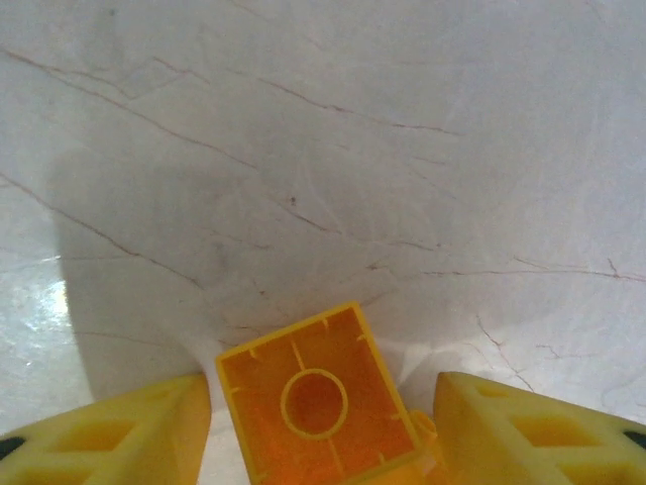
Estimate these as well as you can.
Comparing how far point (645, 297) and point (392, 107) are from the camera, the nearer is point (392, 107).
The distance between the lens and the upturned orange brick at pixel (318, 399) is 85 mm.
The photo places point (413, 72) at a depth of 76 mm.
Point (645, 297) and the upturned orange brick at pixel (318, 399) sit about 107 mm from each other.
The camera sees point (56, 432) at a depth of 64 mm.
Seen from the camera, point (218, 90) lies at a depth of 69 mm.
The z-distance from the camera to point (595, 425) is 65 mm.
